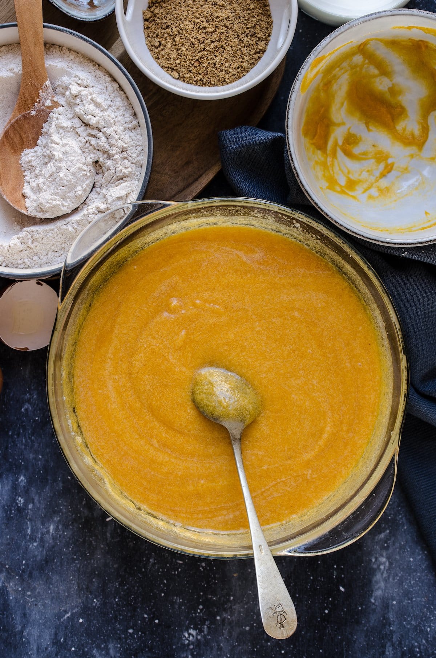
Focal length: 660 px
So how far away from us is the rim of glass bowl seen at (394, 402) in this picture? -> 46.2 centimeters.
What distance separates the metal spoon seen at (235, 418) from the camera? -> Roughly 43.6 centimeters.
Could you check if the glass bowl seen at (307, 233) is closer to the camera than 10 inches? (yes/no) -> No.
